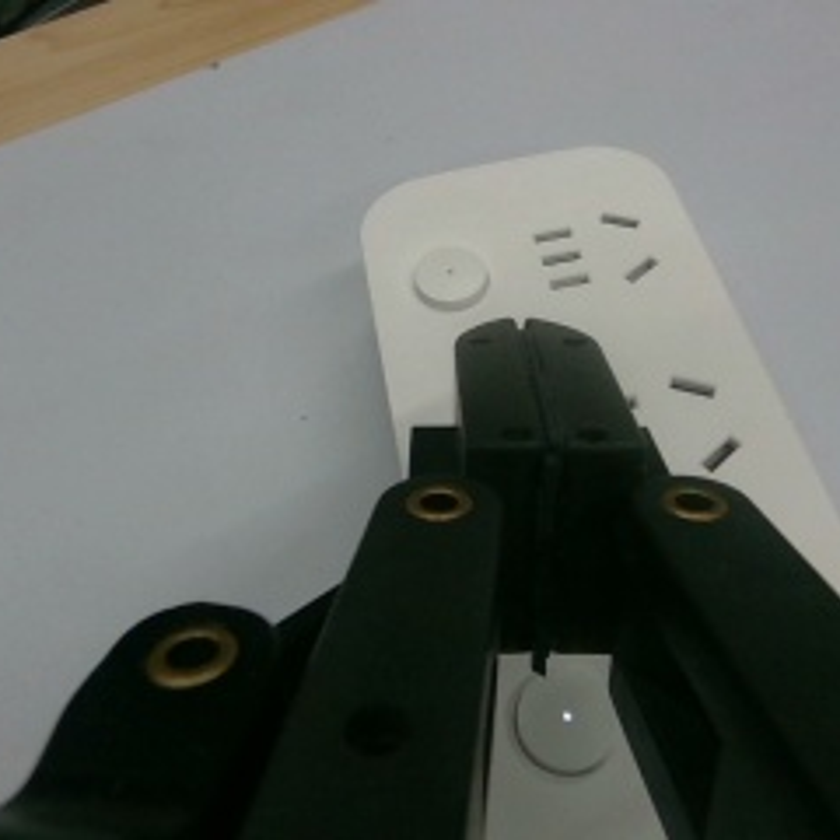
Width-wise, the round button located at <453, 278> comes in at 14 mm.
